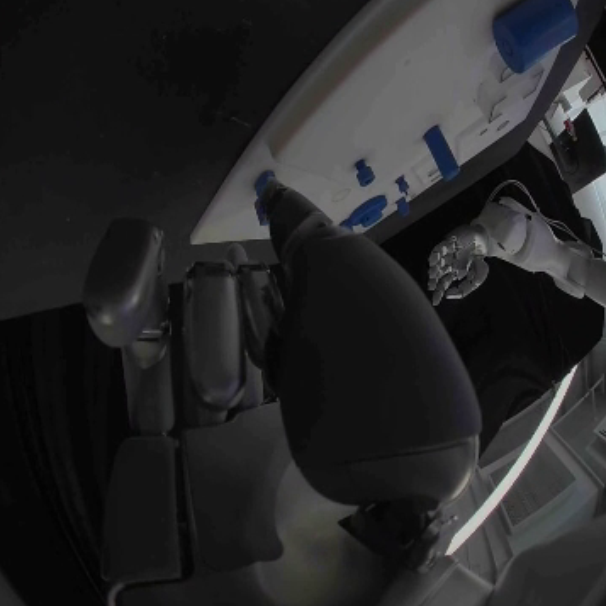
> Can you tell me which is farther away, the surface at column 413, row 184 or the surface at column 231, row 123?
the surface at column 413, row 184
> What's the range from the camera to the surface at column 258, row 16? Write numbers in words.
six centimetres
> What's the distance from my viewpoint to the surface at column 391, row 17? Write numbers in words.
seven centimetres
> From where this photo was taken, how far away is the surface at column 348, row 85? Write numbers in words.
nine centimetres
